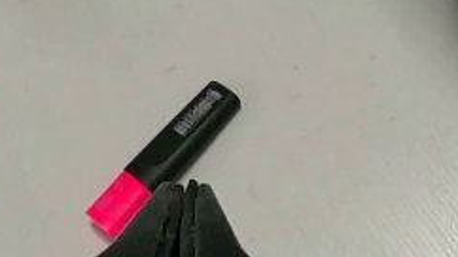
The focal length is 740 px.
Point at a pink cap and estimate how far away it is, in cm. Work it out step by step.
Pixel: (125, 197)
Edge pixels: (98, 227), (139, 182)
Span in the image = √((139 − 98)² + (227 − 182)²) = 61 px
Real span ≈ 3.3 cm
Depth = focal length × real span / span in the image = 740 × 3.3 / 61 = 40.0 cm
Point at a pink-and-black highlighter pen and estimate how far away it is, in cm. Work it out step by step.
Pixel: (188, 135)
Edge pixels: (98, 226), (232, 93)
Span in the image = √((232 − 98)² + (226 − 93)²) = 189 px
Real span ≈ 10.4 cm
Depth = focal length × real span / span in the image = 740 × 10.4 / 189 = 40.7 cm
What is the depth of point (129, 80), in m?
0.463
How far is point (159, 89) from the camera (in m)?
0.452
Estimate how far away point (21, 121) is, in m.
0.473
